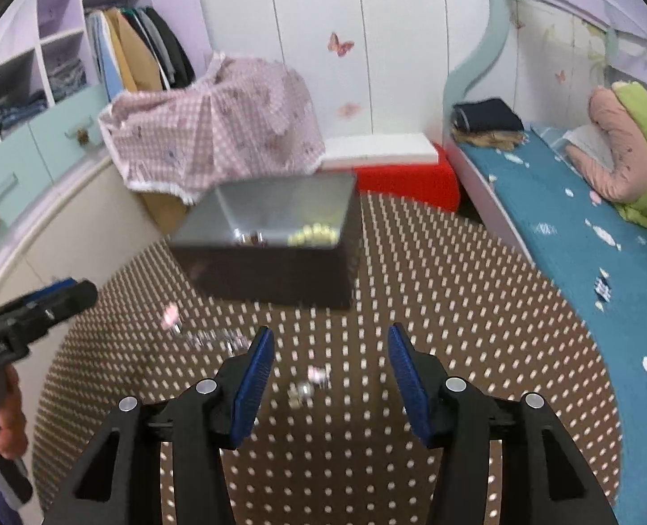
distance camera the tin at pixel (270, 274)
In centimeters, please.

About 19.2 cm

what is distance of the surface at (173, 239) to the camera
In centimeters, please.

About 20.2 cm

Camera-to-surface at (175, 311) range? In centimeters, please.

About 23.2 cm

